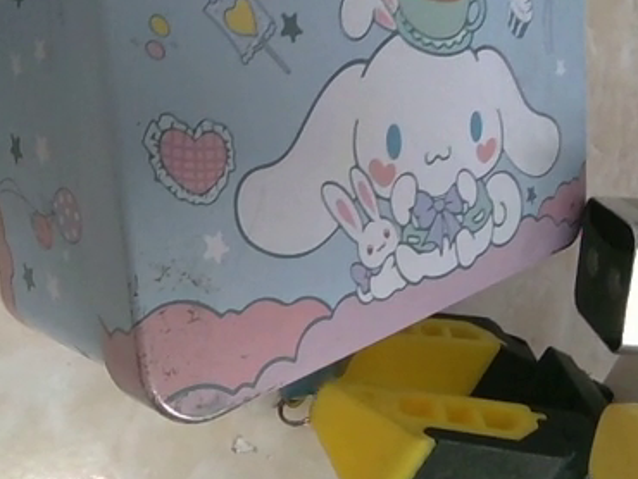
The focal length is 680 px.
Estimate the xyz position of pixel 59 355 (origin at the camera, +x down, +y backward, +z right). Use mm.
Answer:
(32, -184, -71)

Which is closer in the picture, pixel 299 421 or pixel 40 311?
pixel 40 311

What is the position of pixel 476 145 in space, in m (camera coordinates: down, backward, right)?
(-0.025, -0.181, 0.041)

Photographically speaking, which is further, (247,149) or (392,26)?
(392,26)

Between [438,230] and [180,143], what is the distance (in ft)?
0.261

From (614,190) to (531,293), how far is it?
0.375 ft

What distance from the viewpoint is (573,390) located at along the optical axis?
0.227 meters

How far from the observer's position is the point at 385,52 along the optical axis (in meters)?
0.152

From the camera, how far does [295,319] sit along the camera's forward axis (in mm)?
141

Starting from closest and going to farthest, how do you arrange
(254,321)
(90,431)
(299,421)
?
(254,321)
(90,431)
(299,421)

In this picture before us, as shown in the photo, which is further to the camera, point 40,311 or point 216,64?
point 40,311

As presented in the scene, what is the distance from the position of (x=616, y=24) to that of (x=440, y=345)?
0.927 feet

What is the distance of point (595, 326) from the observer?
0.221 m

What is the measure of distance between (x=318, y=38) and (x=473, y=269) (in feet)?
0.263

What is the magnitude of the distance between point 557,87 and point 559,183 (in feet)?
0.097

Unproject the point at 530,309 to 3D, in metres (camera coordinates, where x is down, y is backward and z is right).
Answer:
(0.036, -0.372, 0.111)

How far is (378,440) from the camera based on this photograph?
7.66 inches

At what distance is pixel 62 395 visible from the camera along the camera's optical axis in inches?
7.32

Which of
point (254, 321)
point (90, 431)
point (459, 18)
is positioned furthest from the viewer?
point (90, 431)

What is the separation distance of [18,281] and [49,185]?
0.126 ft

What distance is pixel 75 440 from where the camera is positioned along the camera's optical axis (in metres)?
0.190

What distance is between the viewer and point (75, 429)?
0.623ft

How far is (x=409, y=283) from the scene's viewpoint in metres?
0.167
